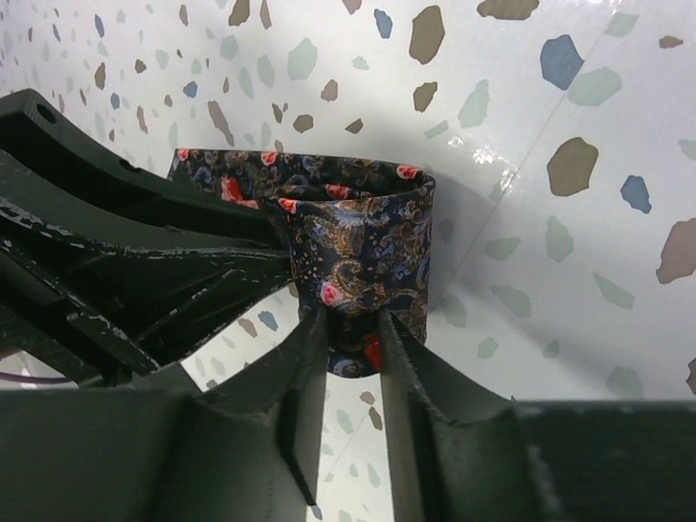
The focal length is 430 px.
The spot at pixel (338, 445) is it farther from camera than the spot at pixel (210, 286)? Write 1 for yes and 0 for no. 1
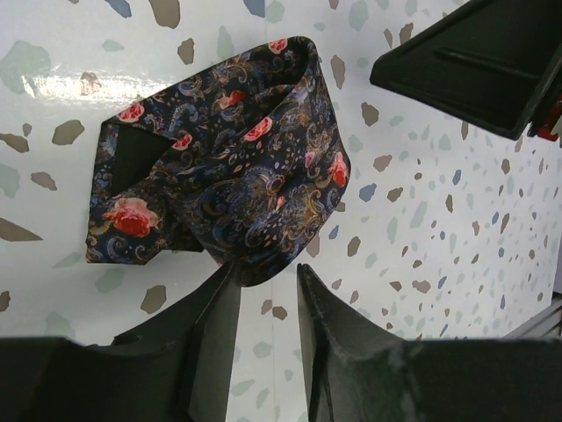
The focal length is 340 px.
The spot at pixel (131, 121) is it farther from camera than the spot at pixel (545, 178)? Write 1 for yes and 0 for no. 0
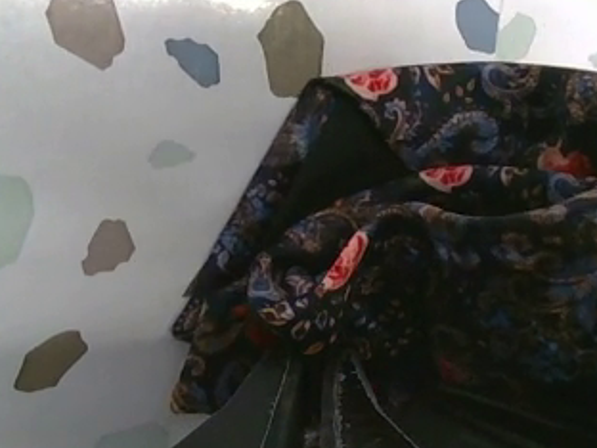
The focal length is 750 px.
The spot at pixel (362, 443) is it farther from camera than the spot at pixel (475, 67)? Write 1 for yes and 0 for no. 0
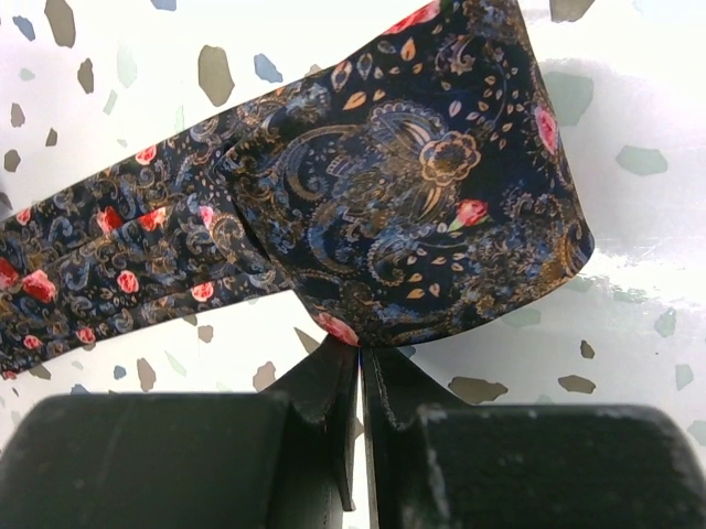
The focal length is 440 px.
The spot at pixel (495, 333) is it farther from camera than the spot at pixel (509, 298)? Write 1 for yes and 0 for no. 1
